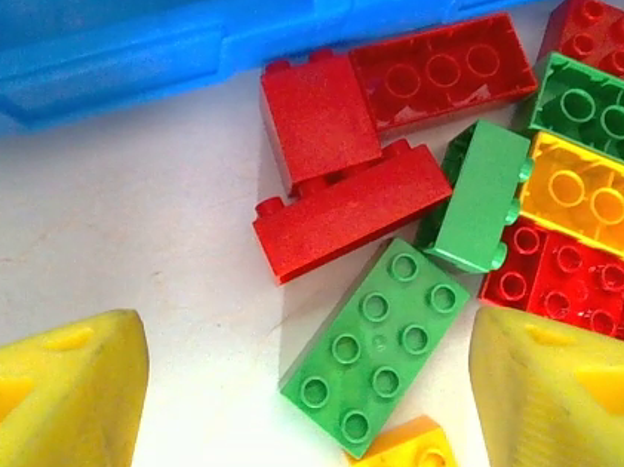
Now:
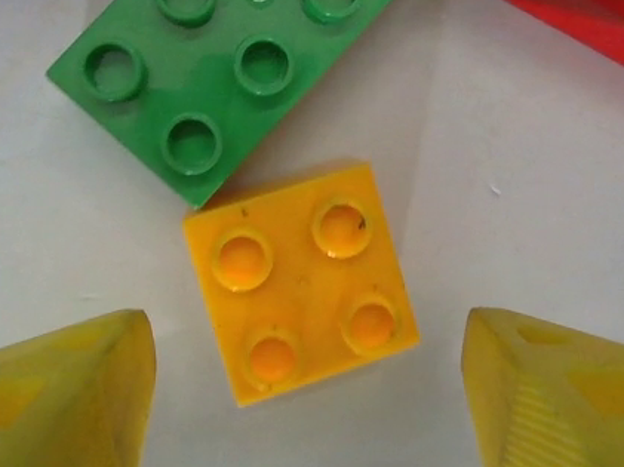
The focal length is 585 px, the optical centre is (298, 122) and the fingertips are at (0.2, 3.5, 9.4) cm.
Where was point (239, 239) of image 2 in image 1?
out of view
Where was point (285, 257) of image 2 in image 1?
out of view
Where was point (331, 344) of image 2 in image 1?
out of view
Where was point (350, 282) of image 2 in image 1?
out of view
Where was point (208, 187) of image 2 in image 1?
[363, 447]
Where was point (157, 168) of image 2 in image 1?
[339, 439]
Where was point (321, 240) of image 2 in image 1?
out of view
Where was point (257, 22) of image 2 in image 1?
[380, 359]
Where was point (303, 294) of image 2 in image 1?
out of view
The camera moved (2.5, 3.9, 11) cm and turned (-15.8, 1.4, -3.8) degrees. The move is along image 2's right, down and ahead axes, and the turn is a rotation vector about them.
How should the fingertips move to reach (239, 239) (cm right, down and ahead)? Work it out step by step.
In image 1: out of view, so can't triangulate
Depth by eye: about 8.9 cm
Right of the camera = (x - centre x) * depth / focal length = (239 - 298) * 8.9 / 585 = -0.9 cm
Down from the camera = (y - centre y) * depth / focal length = (239 - 122) * 8.9 / 585 = 1.8 cm
From the fingertips = (right, down, depth) - fingertips = (-0.9, 1.8, 8.9) - (0.2, 3.5, 9.4) = (-1.1, -1.7, -0.5) cm
Between the fingers? maybe
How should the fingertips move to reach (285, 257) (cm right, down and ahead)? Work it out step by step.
In image 1: out of view, so can't triangulate
Depth by eye: about 9.2 cm
Right of the camera = (x - centre x) * depth / focal length = (285 - 298) * 9.2 / 585 = -0.2 cm
Down from the camera = (y - centre y) * depth / focal length = (257 - 122) * 9.2 / 585 = 2.1 cm
From the fingertips = (right, down, depth) - fingertips = (-0.2, 2.1, 9.2) - (0.2, 3.5, 9.4) = (-0.4, -1.4, -0.2) cm
Between the fingers? maybe
